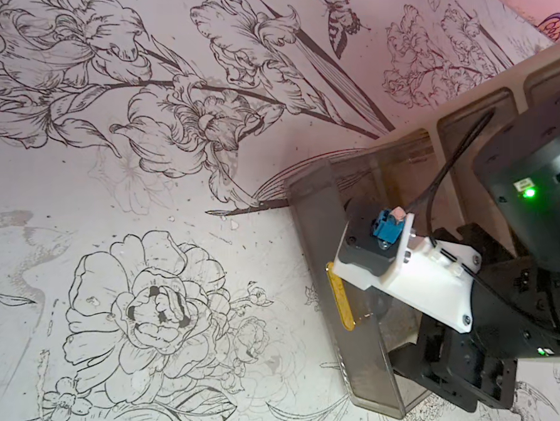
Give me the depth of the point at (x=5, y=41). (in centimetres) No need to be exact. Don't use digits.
twenty-eight centimetres
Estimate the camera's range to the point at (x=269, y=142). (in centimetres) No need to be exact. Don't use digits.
thirty-six centimetres
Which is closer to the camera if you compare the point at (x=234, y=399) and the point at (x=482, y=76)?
the point at (x=234, y=399)
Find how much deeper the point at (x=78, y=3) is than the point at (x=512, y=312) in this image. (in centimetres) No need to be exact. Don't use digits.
nine centimetres
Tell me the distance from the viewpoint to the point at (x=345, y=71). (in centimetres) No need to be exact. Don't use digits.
forty-three centimetres
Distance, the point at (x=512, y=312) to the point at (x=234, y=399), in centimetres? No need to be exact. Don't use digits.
twenty centimetres
